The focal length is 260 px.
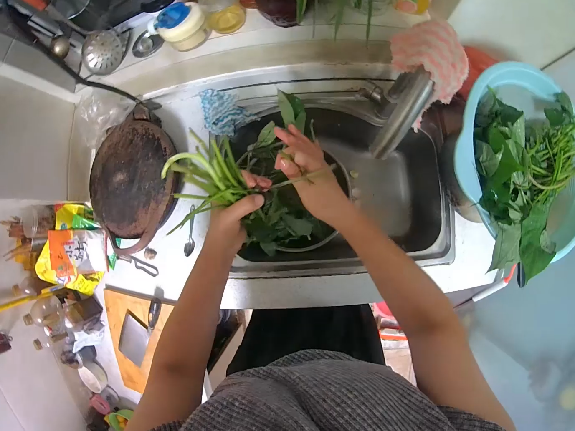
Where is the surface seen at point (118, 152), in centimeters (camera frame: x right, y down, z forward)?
(-38.7, -14.7, 48.6)

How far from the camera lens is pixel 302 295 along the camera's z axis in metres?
0.564

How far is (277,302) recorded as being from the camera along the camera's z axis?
0.568m

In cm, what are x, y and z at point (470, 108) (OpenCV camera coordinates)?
(23.8, -14.3, 25.2)

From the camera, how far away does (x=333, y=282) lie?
1.832ft

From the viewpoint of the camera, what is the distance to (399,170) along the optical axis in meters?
0.682

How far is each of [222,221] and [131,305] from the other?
0.498 m

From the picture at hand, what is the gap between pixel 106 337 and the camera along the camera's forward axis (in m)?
0.617

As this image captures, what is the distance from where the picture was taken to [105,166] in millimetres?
491

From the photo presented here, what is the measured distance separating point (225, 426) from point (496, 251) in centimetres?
36.8

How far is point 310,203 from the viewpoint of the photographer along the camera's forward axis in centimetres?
33.6

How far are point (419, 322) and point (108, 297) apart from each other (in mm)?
776

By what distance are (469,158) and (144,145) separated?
597 millimetres

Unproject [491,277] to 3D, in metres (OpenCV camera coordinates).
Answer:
(0.537, 0.158, 0.505)

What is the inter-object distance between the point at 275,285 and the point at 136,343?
45.8cm

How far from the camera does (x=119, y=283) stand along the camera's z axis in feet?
2.012

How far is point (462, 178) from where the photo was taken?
0.265 metres
